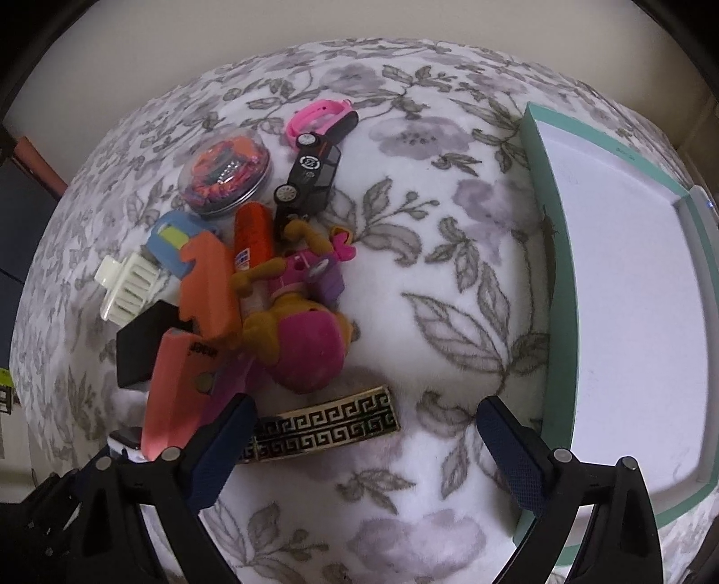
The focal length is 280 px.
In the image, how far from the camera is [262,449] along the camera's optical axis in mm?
112

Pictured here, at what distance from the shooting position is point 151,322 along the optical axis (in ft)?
0.385

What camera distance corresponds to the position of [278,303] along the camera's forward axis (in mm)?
113

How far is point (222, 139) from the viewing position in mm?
153

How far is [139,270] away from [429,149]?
8.55 inches

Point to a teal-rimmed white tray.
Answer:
[636,299]

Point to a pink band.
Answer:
[319, 114]

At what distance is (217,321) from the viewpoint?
0.119 meters

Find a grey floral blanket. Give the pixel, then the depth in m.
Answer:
(449, 279), 0.136 m

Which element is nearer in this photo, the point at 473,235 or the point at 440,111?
the point at 473,235

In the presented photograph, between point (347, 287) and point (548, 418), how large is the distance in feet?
0.392

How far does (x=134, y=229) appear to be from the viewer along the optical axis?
7.16 inches

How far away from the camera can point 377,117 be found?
0.181m

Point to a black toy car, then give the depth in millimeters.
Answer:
(314,175), 133 millimeters

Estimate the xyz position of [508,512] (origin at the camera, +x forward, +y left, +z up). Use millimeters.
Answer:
(98, -71, -97)

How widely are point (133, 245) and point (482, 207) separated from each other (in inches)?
10.95

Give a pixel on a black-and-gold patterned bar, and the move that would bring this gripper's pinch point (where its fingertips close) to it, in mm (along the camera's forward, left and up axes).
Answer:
[324, 431], offset (-19, 18, -12)

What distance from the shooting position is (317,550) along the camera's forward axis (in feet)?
0.333

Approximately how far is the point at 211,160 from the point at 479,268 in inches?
7.45

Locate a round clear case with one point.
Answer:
(226, 175)

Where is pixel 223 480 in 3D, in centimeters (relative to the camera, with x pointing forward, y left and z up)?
(7.4, 4.8, -5.6)

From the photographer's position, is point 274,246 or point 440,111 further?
point 440,111

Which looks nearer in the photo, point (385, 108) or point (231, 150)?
point (231, 150)
